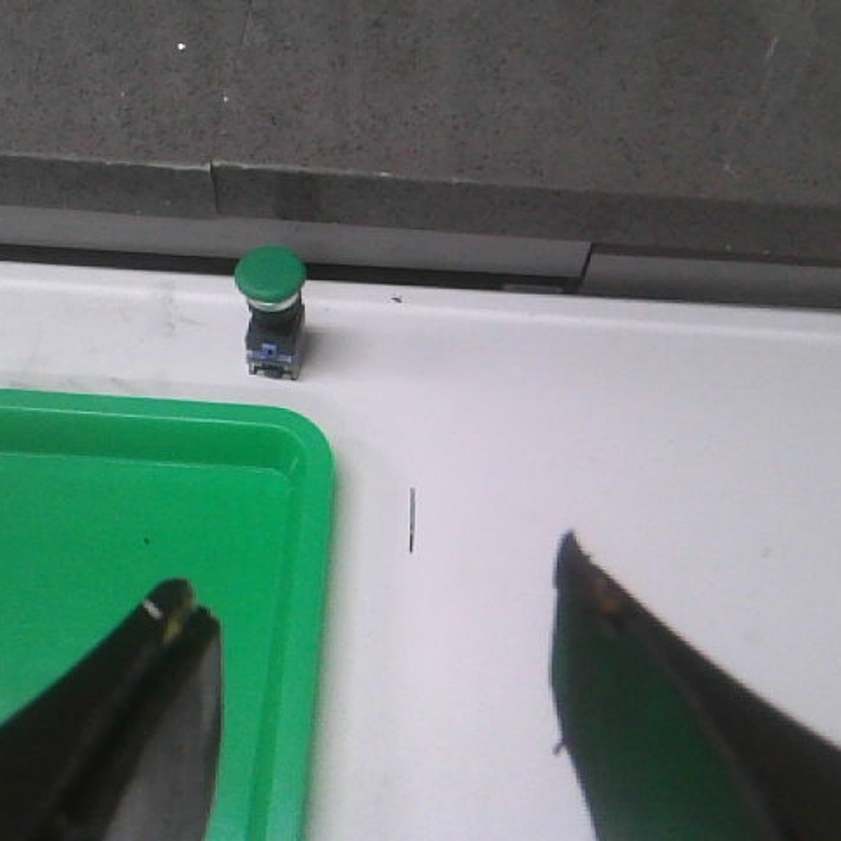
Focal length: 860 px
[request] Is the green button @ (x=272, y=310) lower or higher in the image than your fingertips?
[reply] higher
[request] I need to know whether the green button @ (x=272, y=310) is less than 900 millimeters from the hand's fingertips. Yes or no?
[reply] yes
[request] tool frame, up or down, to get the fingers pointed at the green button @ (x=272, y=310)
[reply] down
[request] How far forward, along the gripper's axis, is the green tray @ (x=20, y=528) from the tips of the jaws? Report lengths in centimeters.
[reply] 29.7 centimeters
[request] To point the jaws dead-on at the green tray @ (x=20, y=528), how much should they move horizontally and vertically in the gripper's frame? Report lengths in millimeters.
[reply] 182 millimeters to the left, then 148 millimeters down
